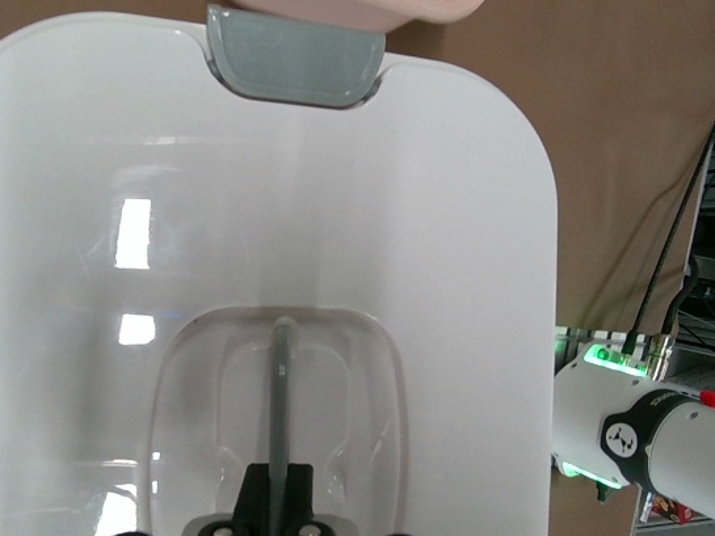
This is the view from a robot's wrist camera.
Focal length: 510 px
the grey clip breadth (cm):
2.6
the grey clip range from camera (cm):
16.6
the grey clip size along longest axis (cm):
5.6
